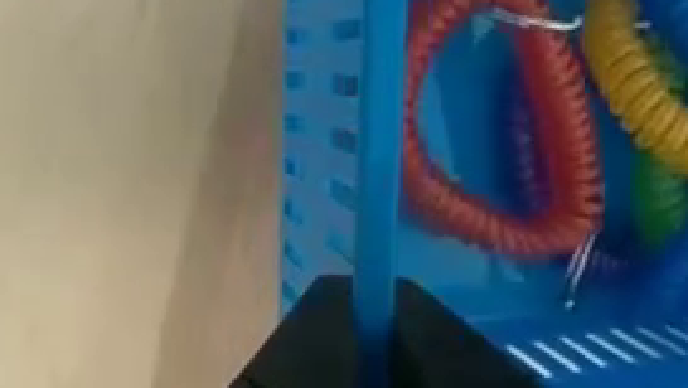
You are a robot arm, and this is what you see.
[INFO] the blue tray seen at (681, 89) range from camera (cm): 17.3
[INFO] the spot at pixel (243, 323) range from camera (cm): 21.1
[INFO] the spot at pixel (69, 154) range from camera (cm): 18.7
